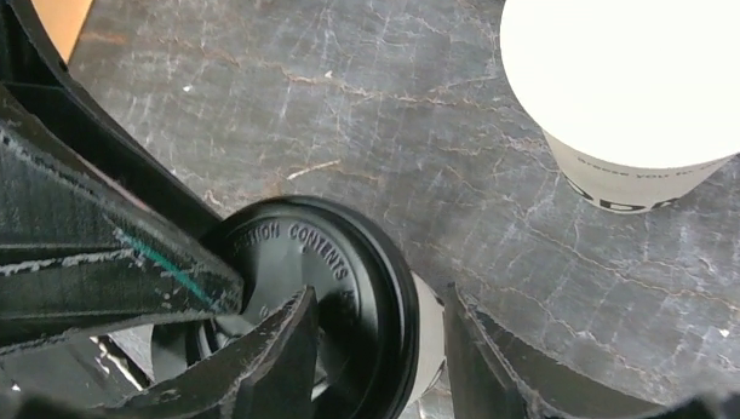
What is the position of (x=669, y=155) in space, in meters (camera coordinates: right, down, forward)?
(0.079, -0.014, 0.135)

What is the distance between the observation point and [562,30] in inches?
6.11

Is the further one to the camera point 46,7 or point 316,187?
point 46,7

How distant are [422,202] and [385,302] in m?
0.134

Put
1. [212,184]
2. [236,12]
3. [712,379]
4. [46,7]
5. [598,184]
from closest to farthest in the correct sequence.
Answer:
[598,184] < [712,379] < [212,184] < [236,12] < [46,7]

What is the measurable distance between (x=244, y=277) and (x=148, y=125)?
24.0 cm

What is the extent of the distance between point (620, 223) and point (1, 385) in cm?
39.8

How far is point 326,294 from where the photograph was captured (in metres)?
0.156

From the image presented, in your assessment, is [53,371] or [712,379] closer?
[712,379]

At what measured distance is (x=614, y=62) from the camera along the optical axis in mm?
147

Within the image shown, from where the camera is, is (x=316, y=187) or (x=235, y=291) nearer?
(x=235, y=291)

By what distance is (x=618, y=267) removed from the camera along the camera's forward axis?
0.234m

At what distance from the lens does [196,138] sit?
1.139 feet

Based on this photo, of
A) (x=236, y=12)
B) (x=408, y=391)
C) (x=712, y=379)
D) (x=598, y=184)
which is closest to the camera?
(x=408, y=391)

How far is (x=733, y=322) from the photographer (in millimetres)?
212

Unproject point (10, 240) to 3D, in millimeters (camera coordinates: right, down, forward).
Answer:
(-92, 8, 136)

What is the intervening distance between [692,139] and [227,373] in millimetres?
126

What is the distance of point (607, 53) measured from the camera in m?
0.148

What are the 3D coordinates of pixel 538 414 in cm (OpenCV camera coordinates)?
(2.1, 2.5, 6.3)

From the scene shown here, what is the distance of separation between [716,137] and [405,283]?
0.091 m

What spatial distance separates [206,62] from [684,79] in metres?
0.301

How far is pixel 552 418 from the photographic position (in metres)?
0.058

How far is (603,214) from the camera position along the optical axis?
9.52 inches
